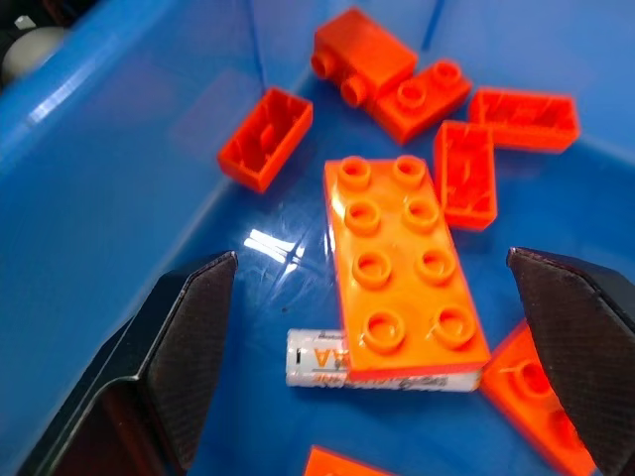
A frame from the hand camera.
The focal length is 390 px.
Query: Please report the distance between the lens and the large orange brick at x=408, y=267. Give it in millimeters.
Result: around 103 mm
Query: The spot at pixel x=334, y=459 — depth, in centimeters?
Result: around 9.8 cm
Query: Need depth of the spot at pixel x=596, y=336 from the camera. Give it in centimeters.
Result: around 6.9 cm
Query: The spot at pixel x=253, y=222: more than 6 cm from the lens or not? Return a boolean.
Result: true
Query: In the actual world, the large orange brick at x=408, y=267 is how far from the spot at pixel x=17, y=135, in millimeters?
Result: around 89 mm
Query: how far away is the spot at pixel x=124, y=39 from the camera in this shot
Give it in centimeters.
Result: around 8.2 cm
